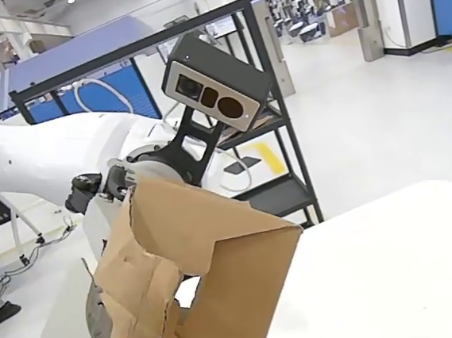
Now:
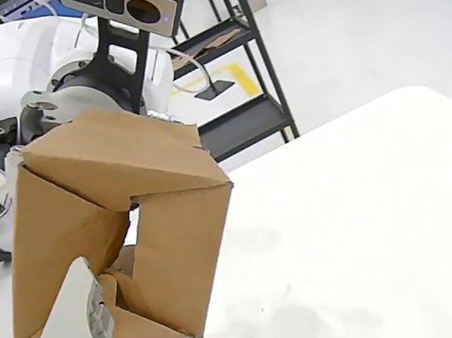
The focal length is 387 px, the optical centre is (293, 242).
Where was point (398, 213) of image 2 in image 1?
[424, 302]
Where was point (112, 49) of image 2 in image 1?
[186, 139]
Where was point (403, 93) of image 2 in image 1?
[428, 184]
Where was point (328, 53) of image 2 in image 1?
[350, 136]
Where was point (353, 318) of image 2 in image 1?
out of view
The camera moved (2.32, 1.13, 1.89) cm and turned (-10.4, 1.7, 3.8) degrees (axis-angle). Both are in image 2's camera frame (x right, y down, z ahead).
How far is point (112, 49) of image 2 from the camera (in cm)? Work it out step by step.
In image 1: (186, 139)
Lens distortion: too large to triangulate
Depth by eye ~ 27.3 cm
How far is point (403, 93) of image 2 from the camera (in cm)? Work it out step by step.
In image 1: (428, 184)
Lens distortion: too large to triangulate
Depth by eye ~ 63.1 cm
